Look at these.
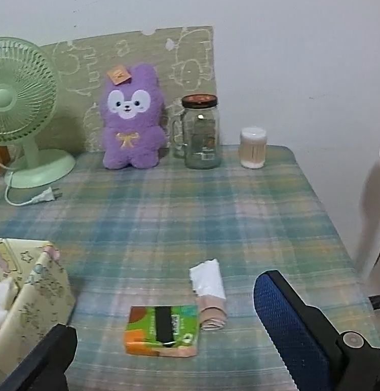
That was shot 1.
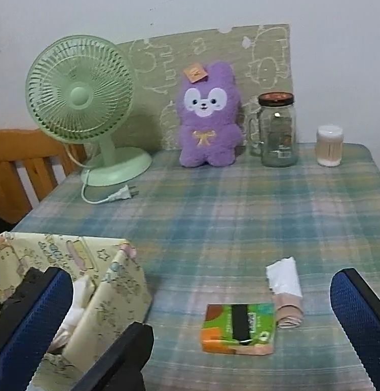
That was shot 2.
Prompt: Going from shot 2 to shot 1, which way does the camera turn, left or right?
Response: right

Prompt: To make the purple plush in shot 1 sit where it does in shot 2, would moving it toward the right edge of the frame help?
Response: yes

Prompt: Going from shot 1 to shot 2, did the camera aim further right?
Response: no

